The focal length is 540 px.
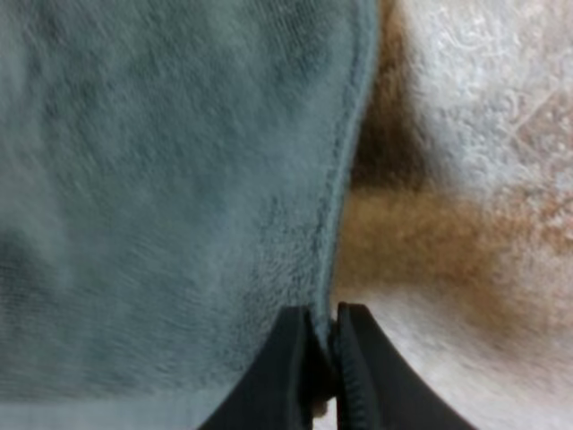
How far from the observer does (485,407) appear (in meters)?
0.178

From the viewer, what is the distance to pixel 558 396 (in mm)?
170

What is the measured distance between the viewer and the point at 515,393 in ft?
0.575
